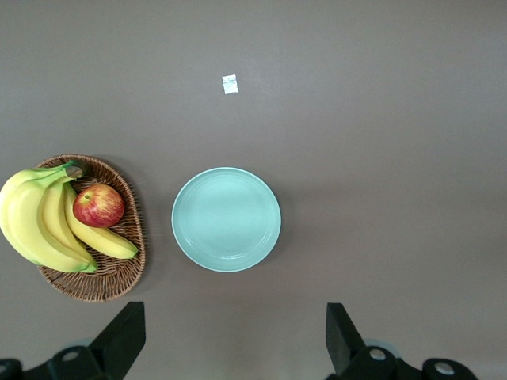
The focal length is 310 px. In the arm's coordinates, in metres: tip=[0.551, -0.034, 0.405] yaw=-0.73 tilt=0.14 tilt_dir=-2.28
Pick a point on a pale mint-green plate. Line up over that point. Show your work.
Pale mint-green plate: at (226, 210)
Going straight down, the gripper lands at: (249, 177)
Gap right in the image ≈ -0.046 m
Gap up in the image ≈ -0.063 m
Image right, in the arm's axes = (cos(yaw), sin(yaw)) = (cos(-0.73), sin(-0.73)) = (0.745, -0.667)
Image up, in the arm's axes = (-sin(yaw), cos(yaw)) = (0.667, 0.745)
Move = gap right * image right + gap up * image up = -0.046 * (0.745, -0.667) + (-0.063) * (0.667, 0.745) = (-0.076, -0.016) m
New position = tip + move = (0.551, -0.034) + (-0.076, -0.016) = (0.475, -0.050) m
Length of the move = sqrt((-0.076)^2 + (-0.016)^2) = 0.078 m
Lined up already (within 0.02 m)? 0.078 >= 0.02, so no
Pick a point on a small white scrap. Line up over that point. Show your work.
Small white scrap: at (230, 81)
Going straight down, the gripper lands at: (249, 177)
Gap right in the image ≈ -0.031 m
Gap up in the image ≈ 0.167 m
Image right, in the arm's axes = (cos(yaw), sin(yaw)) = (cos(-0.73), sin(-0.73)) = (0.745, -0.667)
Image up, in the arm's axes = (-sin(yaw), cos(yaw)) = (0.667, 0.745)
Move = gap right * image right + gap up * image up = -0.031 * (0.745, -0.667) + 0.167 * (0.667, 0.745) = (0.088, 0.145) m
New position = tip + move = (0.551, -0.034) + (0.088, 0.145) = (0.639, 0.111) m
Length of the move = sqrt(0.088^2 + 0.145^2) = 0.170 m
Lined up already (within 0.02 m)? 0.170 >= 0.02, so no
